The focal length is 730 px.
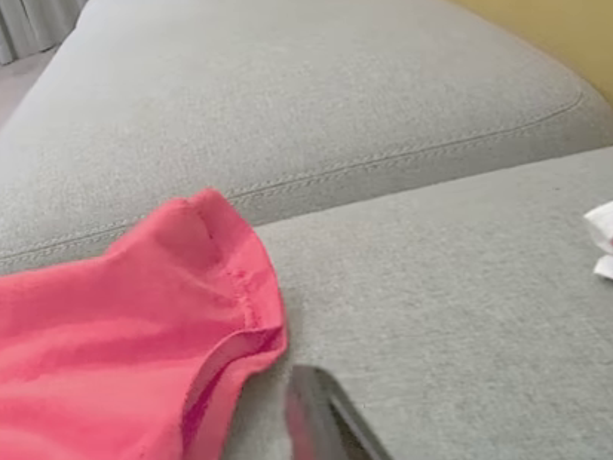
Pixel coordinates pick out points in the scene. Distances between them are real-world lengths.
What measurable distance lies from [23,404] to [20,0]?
362.4 cm

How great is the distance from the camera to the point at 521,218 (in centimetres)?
34.1

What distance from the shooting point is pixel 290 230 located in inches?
15.39

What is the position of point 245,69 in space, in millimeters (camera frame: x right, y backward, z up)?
(-59, -710, 148)

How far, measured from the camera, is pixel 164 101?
0.675 metres

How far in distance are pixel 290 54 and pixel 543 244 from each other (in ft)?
1.504

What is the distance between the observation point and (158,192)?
55.6cm

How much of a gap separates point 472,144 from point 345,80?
4.99 inches

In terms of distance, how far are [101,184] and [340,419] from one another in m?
0.511

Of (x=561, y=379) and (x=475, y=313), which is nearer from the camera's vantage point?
(x=561, y=379)

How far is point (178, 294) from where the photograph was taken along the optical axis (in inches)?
10.71

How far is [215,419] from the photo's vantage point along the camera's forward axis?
21.5cm

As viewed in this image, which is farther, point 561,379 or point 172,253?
point 172,253

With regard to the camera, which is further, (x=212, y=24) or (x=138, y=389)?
(x=212, y=24)

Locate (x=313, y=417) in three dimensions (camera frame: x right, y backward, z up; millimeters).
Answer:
(1, -96, -24)

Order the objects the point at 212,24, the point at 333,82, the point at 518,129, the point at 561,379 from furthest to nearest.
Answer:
the point at 212,24 > the point at 333,82 > the point at 518,129 > the point at 561,379

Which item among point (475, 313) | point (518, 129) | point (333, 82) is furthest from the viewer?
point (333, 82)

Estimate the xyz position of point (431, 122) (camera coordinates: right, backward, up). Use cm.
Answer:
(8.4, -57.3, 7.4)

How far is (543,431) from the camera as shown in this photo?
0.215 metres

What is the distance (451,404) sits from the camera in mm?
229

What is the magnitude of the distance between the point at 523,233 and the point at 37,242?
0.360 metres

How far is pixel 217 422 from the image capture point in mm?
215
